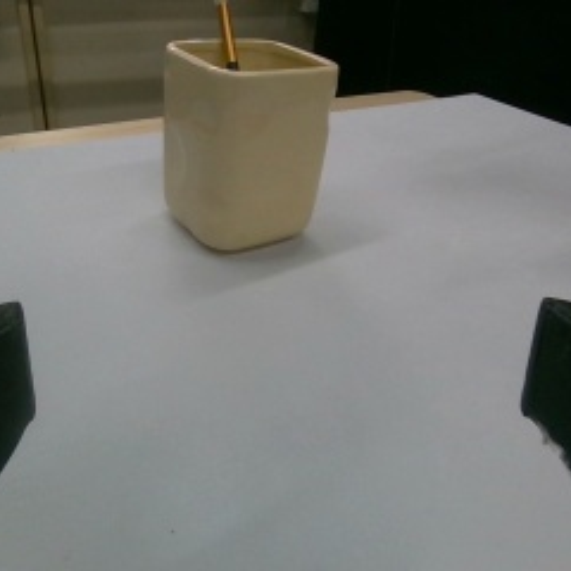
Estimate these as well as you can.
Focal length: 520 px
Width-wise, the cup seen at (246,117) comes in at 9.7cm.
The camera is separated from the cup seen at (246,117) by 26.7cm.
